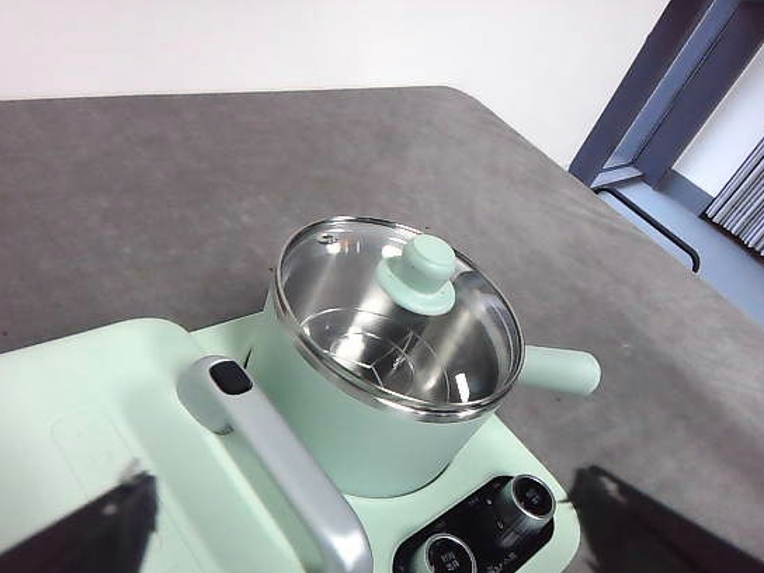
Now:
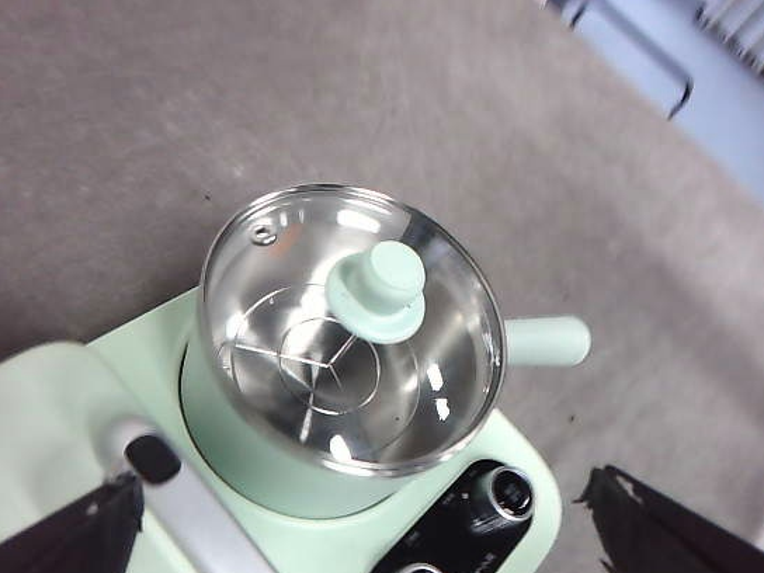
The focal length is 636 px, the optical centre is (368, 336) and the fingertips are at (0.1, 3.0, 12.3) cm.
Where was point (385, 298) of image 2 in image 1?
[424, 274]
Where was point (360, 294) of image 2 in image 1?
[403, 274]
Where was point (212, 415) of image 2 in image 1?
[277, 371]
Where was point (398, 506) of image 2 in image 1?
[428, 497]
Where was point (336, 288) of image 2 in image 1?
[384, 272]
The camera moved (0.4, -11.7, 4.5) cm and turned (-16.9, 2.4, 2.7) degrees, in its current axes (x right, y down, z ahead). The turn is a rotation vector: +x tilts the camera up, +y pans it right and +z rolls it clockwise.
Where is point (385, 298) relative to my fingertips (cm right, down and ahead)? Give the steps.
Match in image 1: (424, 274)
Lens distortion: small
Without the rotation = (424, 274) rotated by (16.9, -2.4, -2.7) degrees = (392, 71)
Disparity in y = 71 − 298 = -227 px
Pixels from centre = 71 − 336 = -265 px
Depth = (focal length × move down − pixels from centre × move ahead) ÷ disparity = (636 × (-11.7) − (-265) × 4.5) ÷ (-227) = (-7441.2 − (-1192.5)) ÷ (-227) = -6248.7 ÷ (-227) = 27.5 cm
Right of the camera = (x − centre x) × depth ÷ focal length = (385 − 368) × 27.5 ÷ 636 = 0.7 cm
Down from the camera = (y − centre y) × depth ÷ focal length = (298 − 336) × 27.5 ÷ 636 = -1.6 cm
Offset = (right, down, depth) − fingertips = (0.7, -1.6, 27.5) − (0.1, 3.0, 12.3) = (0.6, -4.6, 15.2) cm
Between the fingers? no
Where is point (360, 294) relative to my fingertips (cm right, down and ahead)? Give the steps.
Match in image 1: (403, 274)
Lens distortion: small
Without the rotation = (403, 274) rotated by (16.9, -2.4, -2.7) degrees = (370, 72)
Disparity in y = 72 − 294 = -222 px
Pixels from centre = 72 − 336 = -264 px
Depth = (focal length × move down − pixels from centre × move ahead) ÷ disparity = (636 × (-11.7) − (-264) × 4.5) ÷ (-222) = (-7441.2 − (-1188)) ÷ (-222) = -6253.2 ÷ (-222) = 28.2 cm
Right of the camera = (x − centre x) × depth ÷ focal length = (360 − 368) × 28.2 ÷ 636 = -0.4 cm
Down from the camera = (y − centre y) × depth ÷ focal length = (294 − 336) × 28.2 ÷ 636 = -1.9 cm
Offset = (right, down, depth) − fingertips = (-0.4, -1.9, 28.2) − (0.1, 3.0, 12.3) = (-0.5, -4.9, 15.9) cm
Between the fingers? no
